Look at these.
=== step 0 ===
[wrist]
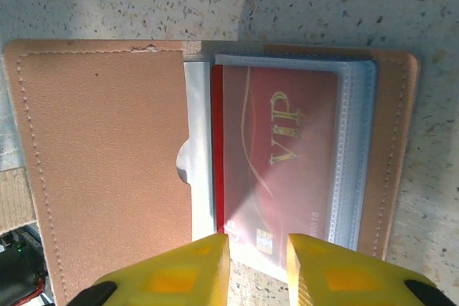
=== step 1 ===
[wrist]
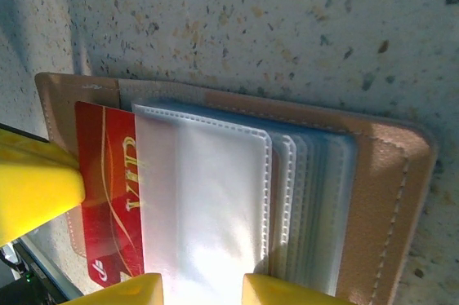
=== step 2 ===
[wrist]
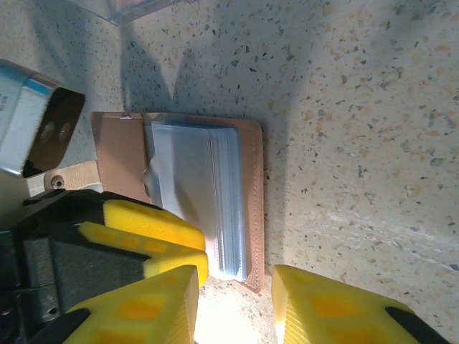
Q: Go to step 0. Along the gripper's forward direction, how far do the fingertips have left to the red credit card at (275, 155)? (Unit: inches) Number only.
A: 1.4
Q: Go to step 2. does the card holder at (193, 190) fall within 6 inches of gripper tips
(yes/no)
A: Yes
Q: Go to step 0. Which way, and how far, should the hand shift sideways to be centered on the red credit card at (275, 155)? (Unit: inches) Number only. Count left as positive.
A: -0.3
